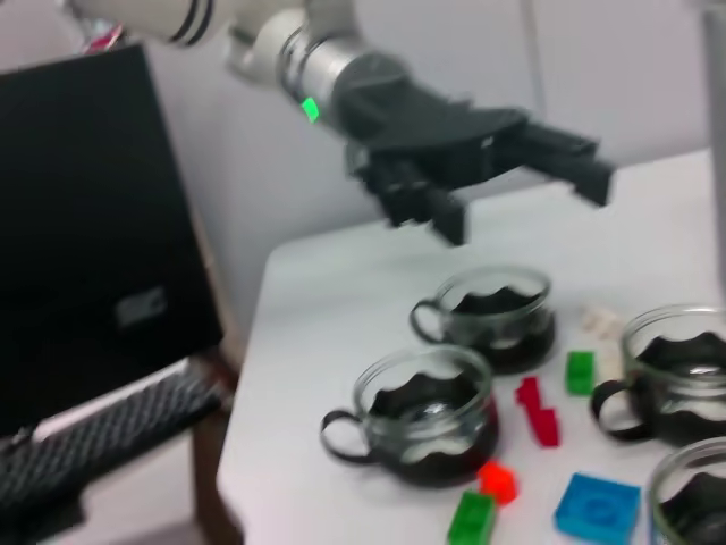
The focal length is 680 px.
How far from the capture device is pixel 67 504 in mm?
760

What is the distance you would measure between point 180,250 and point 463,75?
35.0 cm

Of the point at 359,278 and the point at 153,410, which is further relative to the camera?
the point at 153,410

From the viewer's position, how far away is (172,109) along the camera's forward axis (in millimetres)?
727

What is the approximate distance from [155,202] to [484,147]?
1.398ft

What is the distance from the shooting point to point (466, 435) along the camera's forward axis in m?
0.346

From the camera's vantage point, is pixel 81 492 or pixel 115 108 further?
pixel 81 492

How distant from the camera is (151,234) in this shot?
0.712 metres

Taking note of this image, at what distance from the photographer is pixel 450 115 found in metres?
0.394

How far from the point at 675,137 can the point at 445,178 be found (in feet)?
1.536

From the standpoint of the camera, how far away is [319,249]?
71.7 cm

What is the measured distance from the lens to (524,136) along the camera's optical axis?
38.4 cm

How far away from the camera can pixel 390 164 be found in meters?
0.387

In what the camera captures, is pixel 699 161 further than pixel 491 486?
Yes

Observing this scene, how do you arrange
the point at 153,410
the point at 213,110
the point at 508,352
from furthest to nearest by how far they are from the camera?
the point at 153,410 → the point at 213,110 → the point at 508,352

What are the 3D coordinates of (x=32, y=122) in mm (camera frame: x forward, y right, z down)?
(613, -298, -135)

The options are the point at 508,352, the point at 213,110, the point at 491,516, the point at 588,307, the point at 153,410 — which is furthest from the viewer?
the point at 153,410

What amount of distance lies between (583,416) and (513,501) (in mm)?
74

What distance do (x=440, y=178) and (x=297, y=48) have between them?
0.135 m

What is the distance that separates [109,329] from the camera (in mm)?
728

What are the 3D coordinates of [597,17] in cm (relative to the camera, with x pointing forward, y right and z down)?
(69.3, 22.7, -25.7)

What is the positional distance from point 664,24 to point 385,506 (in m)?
0.577

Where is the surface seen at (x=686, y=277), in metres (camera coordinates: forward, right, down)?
(0.502, 0.229, 0.002)
